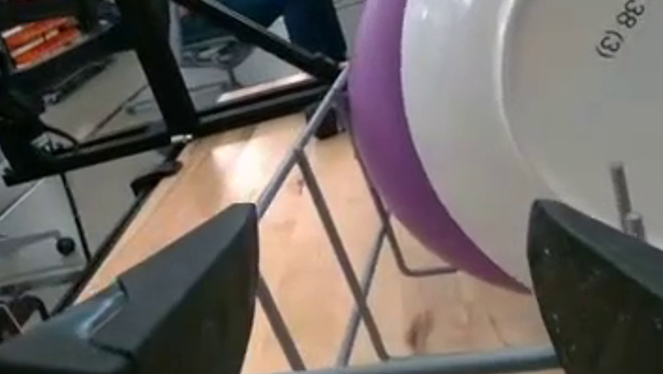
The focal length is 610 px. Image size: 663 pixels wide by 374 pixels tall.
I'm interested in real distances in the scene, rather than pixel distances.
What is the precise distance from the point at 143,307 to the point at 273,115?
2.121 ft

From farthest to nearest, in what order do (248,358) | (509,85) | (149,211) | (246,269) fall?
1. (149,211)
2. (248,358)
3. (509,85)
4. (246,269)

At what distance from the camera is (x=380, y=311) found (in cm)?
35.9

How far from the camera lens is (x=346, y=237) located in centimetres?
43.5

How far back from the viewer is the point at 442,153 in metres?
0.205

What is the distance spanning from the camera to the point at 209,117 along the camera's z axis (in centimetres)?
73.3

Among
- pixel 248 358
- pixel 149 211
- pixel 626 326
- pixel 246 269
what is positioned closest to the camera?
pixel 626 326

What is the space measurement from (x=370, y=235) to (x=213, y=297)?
0.350 meters

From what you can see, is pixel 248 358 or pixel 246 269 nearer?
pixel 246 269

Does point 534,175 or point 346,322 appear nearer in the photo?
point 534,175

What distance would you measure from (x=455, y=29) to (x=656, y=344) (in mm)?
140

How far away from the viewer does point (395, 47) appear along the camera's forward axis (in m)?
0.220

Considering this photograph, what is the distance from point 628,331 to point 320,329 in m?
0.287

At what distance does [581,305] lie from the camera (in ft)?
0.289

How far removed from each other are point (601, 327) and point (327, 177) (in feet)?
1.465

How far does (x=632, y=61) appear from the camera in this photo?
17.9 cm

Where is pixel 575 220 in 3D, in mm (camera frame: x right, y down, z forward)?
(38, 5, 96)

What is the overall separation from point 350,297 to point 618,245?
293 mm

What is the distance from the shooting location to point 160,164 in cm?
67.3

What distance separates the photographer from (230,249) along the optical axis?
88 mm

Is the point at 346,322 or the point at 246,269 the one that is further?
the point at 346,322

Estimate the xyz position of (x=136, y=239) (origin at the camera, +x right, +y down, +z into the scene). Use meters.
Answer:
(-0.165, 0.044, 0.521)

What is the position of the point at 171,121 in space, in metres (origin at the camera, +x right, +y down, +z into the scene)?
(-0.196, -0.082, 0.744)
